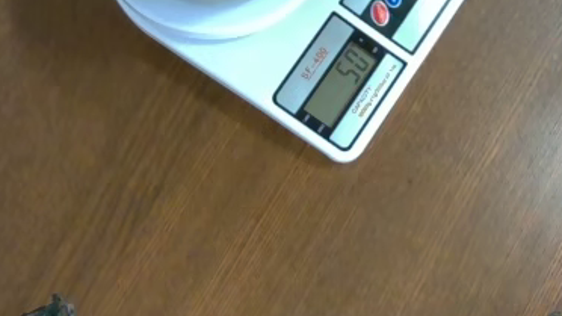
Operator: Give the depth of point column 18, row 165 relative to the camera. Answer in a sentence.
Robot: It's roughly 318 mm from the lens.
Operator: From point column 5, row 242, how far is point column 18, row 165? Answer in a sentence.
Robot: That's roughly 48 mm.
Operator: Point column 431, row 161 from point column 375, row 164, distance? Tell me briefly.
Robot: Around 35 mm.
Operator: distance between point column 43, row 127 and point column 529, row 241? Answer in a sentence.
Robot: I get 313 mm.
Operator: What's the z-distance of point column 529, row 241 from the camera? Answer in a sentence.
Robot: It's about 290 mm away.
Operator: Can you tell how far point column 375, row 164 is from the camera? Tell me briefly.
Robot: 304 mm from the camera.
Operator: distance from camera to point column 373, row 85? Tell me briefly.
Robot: Somewhere near 295 mm.
